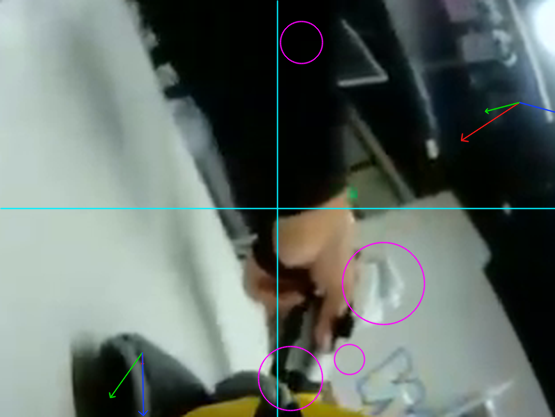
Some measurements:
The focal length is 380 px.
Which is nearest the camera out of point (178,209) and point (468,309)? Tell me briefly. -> The nearer one is point (178,209).
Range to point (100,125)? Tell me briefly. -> Point (100,125) sits about 23.2 centimeters away.
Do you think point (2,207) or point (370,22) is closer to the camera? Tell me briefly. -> It looks like point (2,207) is nearer.
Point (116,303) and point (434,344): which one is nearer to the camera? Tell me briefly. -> point (116,303)
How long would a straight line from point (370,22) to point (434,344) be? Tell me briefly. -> That's roughly 286.6 centimeters.
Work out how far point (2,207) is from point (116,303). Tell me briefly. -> 8.4 centimeters
